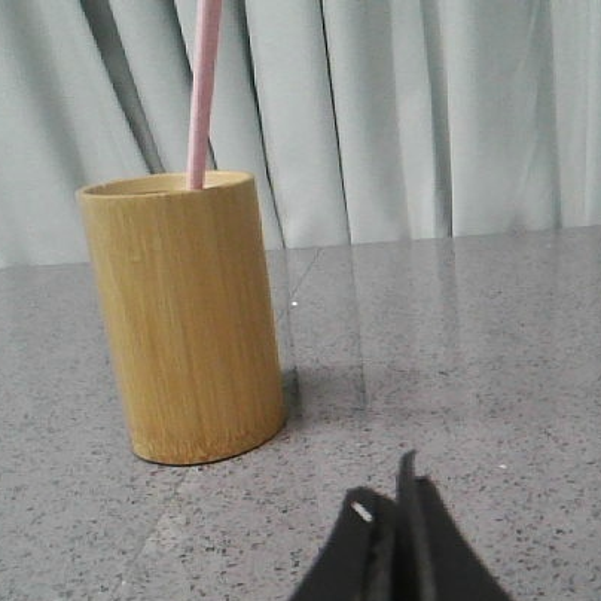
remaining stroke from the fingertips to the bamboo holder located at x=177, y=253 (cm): 21.3
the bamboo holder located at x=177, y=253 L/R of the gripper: left
